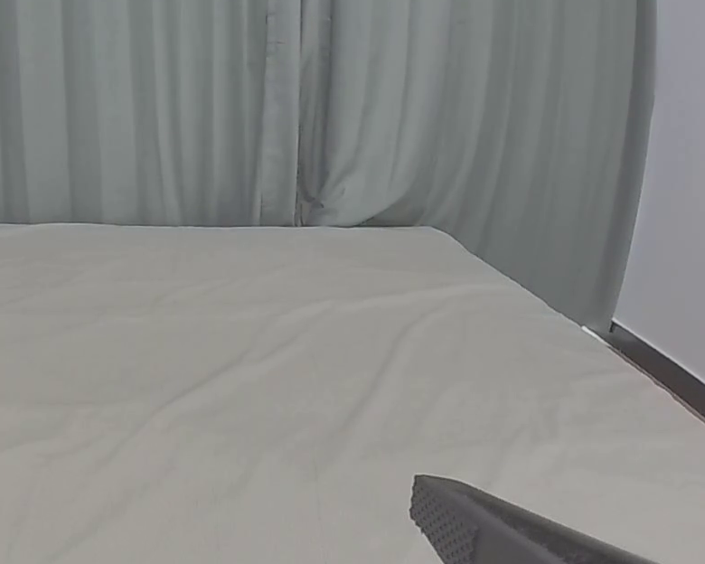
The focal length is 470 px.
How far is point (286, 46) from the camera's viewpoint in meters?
1.25

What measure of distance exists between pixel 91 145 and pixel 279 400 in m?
1.09

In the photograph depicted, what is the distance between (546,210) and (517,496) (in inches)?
51.57

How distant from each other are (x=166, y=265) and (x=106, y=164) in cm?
49.8

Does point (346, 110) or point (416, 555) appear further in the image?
point (346, 110)

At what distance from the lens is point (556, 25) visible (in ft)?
4.68

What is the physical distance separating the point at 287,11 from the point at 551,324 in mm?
1043

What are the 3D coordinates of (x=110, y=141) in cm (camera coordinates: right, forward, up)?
(-70.7, 123.9, 42.7)

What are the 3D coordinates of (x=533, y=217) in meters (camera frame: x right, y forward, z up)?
(0.627, 1.638, 0.209)

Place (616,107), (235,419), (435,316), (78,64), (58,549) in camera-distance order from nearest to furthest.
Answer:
1. (58,549)
2. (235,419)
3. (435,316)
4. (78,64)
5. (616,107)

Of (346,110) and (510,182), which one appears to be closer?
(346,110)

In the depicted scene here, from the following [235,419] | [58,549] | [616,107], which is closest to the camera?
[58,549]

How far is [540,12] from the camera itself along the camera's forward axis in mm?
1395

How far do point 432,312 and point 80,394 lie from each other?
26.25 inches

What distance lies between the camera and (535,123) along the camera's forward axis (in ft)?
4.96

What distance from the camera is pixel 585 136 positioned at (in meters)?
1.56

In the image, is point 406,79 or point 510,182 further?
point 510,182

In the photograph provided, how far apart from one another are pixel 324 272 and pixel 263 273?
0.14 metres

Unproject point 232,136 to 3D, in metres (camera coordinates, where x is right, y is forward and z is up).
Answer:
(-0.353, 1.376, 0.448)

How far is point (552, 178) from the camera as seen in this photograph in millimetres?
1597

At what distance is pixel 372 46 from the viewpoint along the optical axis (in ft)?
4.35

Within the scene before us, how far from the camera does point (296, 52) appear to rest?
126.3cm

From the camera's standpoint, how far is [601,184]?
5.366ft
